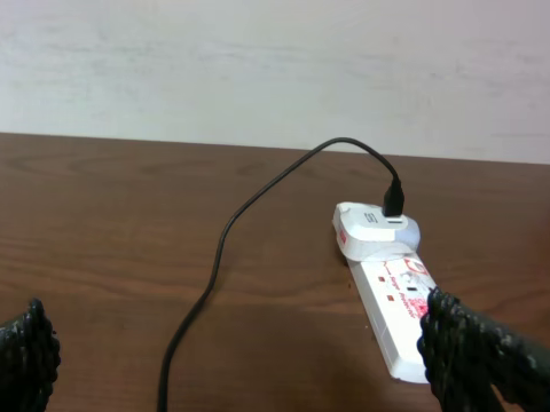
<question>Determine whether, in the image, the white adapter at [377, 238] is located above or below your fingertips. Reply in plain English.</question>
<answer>The white adapter at [377, 238] appears above the fingertips in the image.</answer>
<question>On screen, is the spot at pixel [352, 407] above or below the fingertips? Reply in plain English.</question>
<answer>The spot at pixel [352, 407] appears below the fingertips in the photo.</answer>
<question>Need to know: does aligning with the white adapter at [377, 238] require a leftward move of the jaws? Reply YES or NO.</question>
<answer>NO</answer>
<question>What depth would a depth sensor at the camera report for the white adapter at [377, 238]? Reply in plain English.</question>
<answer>Maybe 33.1cm.</answer>
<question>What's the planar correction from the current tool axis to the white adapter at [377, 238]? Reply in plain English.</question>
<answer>Shift 13.0cm to the right and 9.4cm down.</answer>
